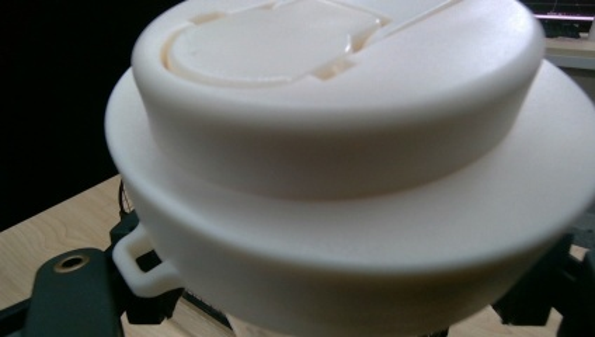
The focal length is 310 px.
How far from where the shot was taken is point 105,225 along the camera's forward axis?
0.452 metres

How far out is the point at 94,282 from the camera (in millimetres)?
67

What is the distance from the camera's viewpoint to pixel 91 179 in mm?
933

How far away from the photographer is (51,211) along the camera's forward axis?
47.9 cm

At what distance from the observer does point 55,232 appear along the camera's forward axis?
43.9cm

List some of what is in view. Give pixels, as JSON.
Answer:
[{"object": "lid", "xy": [337, 141]}]

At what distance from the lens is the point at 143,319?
0.263 ft
